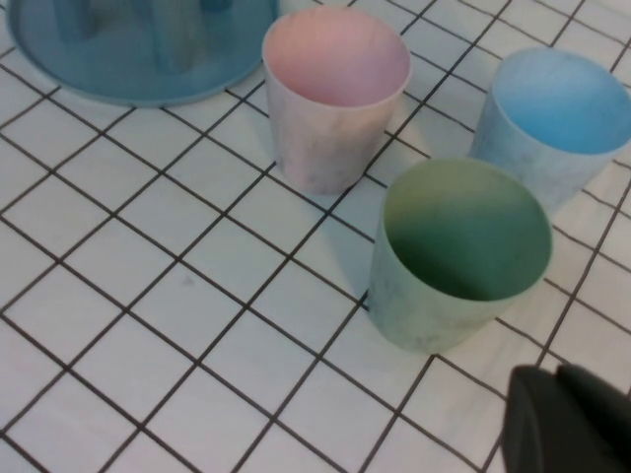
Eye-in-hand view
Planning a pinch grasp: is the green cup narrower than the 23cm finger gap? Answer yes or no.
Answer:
yes
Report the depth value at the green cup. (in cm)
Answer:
about 32.2cm
